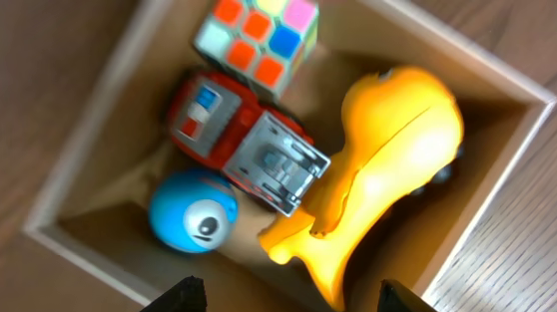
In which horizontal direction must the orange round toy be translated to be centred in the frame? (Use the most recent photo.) left
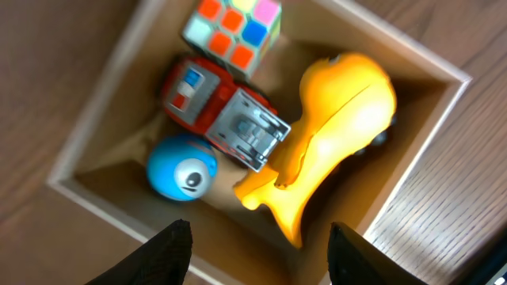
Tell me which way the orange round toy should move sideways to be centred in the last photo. left
